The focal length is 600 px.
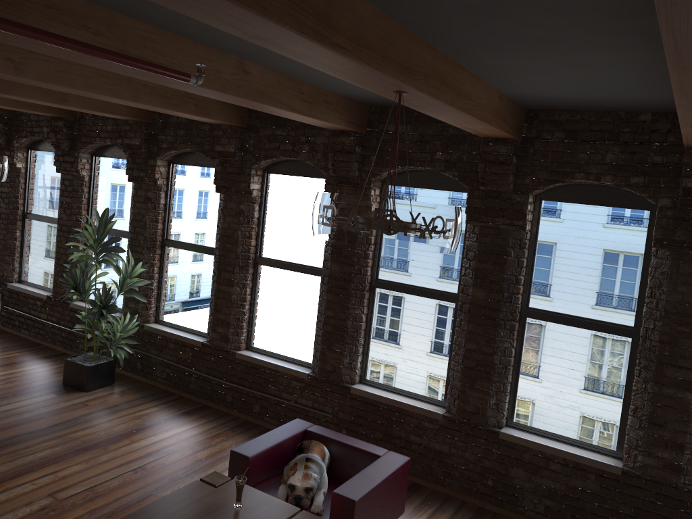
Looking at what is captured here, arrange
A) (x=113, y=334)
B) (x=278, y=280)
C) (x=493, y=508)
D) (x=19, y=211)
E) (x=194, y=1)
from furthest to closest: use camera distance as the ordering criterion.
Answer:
(x=19, y=211)
(x=113, y=334)
(x=278, y=280)
(x=493, y=508)
(x=194, y=1)

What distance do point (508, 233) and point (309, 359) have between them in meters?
2.52

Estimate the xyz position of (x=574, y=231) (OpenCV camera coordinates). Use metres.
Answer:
(1.88, 0.00, 4.94)

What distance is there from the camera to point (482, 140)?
4.91 meters

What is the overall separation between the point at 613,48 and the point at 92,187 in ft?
23.0

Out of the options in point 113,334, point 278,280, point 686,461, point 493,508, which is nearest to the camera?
point 686,461

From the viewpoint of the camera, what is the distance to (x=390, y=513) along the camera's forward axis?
4382 millimetres

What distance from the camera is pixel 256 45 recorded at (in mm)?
3643

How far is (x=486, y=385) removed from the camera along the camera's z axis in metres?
5.13

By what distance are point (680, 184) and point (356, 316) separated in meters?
3.00

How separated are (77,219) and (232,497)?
17.8 ft

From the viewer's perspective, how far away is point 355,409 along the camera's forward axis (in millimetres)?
5786

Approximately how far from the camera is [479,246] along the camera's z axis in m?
5.15

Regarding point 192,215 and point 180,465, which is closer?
point 180,465

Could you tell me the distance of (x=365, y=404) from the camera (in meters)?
5.73

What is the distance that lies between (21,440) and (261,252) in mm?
2866

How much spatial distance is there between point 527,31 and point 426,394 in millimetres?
3750

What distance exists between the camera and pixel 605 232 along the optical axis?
4.82 m

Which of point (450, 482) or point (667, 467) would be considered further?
point (450, 482)

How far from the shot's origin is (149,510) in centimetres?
358

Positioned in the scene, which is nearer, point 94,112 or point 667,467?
point 667,467

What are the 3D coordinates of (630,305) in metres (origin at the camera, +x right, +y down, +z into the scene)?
(2.25, 0.58, 4.73)

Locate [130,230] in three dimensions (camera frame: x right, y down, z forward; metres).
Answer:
(-2.67, -0.02, 7.41)
